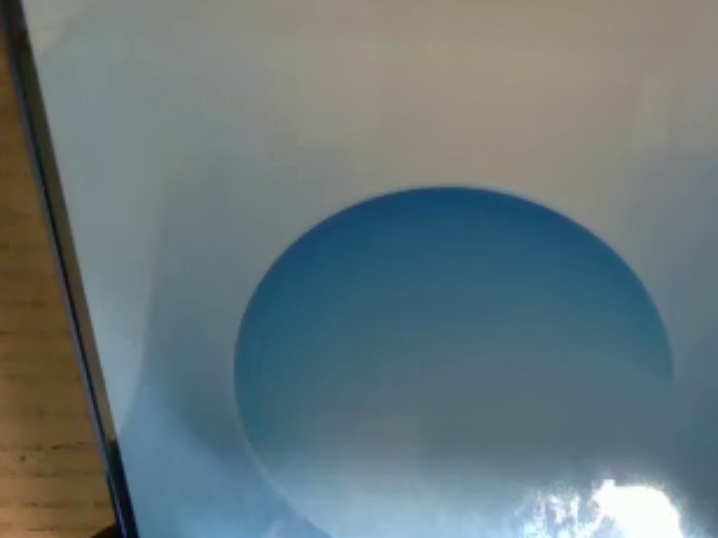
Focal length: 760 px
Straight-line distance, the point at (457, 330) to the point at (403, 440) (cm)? 1.4
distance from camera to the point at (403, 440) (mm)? 80
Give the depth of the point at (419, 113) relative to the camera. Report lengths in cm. 6.7
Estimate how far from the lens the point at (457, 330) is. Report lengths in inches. 2.9
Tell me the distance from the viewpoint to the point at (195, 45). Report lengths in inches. 2.7
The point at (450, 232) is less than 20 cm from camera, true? Yes.
